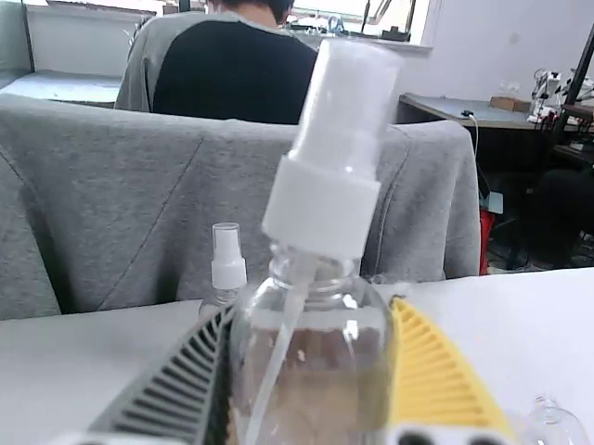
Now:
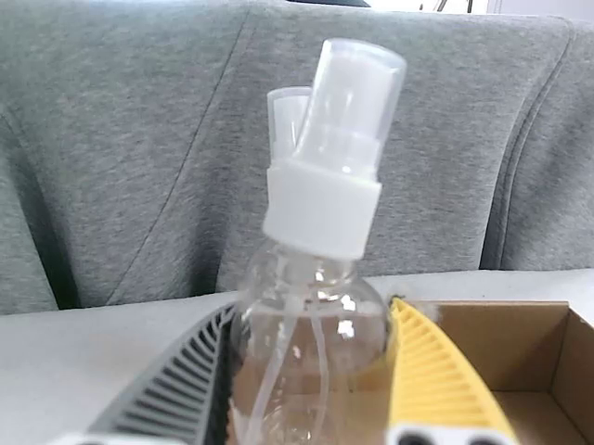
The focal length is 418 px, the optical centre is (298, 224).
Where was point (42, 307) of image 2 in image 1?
[51, 312]
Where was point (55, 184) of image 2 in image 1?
[66, 231]
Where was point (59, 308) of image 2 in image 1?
[62, 313]
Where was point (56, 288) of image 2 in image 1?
[59, 298]
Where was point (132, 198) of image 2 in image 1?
[120, 240]
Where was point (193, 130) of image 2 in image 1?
[165, 198]
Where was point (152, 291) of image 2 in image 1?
[131, 301]
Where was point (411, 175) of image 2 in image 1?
hidden
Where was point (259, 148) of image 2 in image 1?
[210, 209]
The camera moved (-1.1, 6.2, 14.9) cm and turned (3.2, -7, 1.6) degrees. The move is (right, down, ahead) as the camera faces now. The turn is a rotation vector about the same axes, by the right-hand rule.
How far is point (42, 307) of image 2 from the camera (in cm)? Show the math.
In image 1: (51, 312)
Lens distortion: small
With the camera's turn undone = (51, 312) rotated by (-3.2, 7, -1.6) degrees = (116, 336)
Shift in x = 116 − 42 = 74 px
Pixels from centre = 116 − 298 = -182 px
Depth = (focal length × move right − pixels from centre × move ahead) ÷ shift = (418 × (-1.1) − (-182) × 14.9) ÷ 74 = (-459.8 − (-2711.8)) ÷ 74 = 2252 ÷ 74 = 30.4 cm
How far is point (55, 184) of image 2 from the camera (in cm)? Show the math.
In image 1: (66, 231)
Lens distortion: small
With the camera's turn undone = (66, 231) rotated by (-3.2, 7, -1.6) degrees = (129, 259)
Shift in y = 259 − 184 = 75 px
Pixels from centre = 259 − 224 = 35 px
Depth = (focal length × move down − pixels from centre × move ahead) ÷ shift = (418 × 6.2 − 35 × 14.9) ÷ 75 = (2591.6 − 521.5) ÷ 75 = 2070.1 ÷ 75 = 27.6 cm
